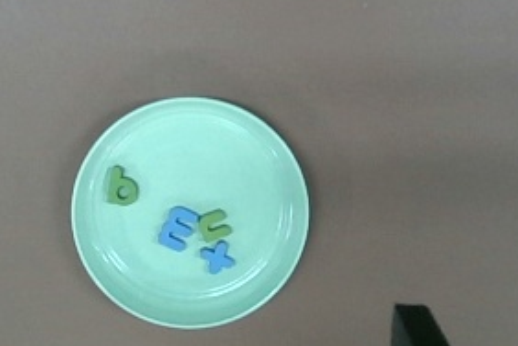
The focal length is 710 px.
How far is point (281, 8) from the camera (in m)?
0.61
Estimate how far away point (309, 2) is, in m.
0.61
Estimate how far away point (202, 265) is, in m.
0.63
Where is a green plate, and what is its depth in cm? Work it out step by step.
Pixel: (177, 161)
Opposite edges: (72, 213), (307, 213)
Size in the image = 307 - 72 = 235 px
Actual size: about 19.9 cm
Distance = focal length * actual size / size in the image = 710 * 19.9 / 235 = 60.1 cm
